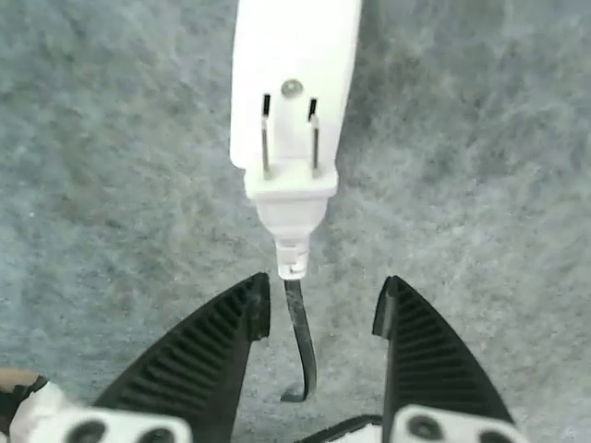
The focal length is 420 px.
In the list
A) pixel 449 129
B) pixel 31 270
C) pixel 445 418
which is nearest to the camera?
pixel 445 418

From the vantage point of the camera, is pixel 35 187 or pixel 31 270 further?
pixel 31 270

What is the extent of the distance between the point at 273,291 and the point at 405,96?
9.2cm

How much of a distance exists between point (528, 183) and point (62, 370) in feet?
0.703

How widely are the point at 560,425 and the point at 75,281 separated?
28.2 centimetres

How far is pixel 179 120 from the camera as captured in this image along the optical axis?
0.420ft

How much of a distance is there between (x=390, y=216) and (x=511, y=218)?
4.6 cm

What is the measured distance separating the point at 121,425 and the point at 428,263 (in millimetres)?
128

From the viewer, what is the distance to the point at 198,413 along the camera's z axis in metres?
0.081

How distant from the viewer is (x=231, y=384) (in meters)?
0.096

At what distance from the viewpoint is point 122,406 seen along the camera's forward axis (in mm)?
77

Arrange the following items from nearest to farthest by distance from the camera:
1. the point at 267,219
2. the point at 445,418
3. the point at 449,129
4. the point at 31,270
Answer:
1. the point at 445,418
2. the point at 267,219
3. the point at 449,129
4. the point at 31,270

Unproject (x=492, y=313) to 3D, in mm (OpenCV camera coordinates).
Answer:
(85, 41, 189)

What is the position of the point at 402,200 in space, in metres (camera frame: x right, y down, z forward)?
(0.035, -0.008, 0.150)

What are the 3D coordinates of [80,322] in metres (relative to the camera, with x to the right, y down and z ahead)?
(-0.095, 0.043, 0.177)

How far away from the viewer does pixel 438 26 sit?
0.380 ft

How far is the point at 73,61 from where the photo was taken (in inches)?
4.58

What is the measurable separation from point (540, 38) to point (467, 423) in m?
0.106

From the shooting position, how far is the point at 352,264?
167 millimetres

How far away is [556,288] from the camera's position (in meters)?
0.183

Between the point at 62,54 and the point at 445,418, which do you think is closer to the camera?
the point at 445,418

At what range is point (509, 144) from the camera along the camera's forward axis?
0.139m

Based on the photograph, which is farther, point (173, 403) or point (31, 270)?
point (31, 270)
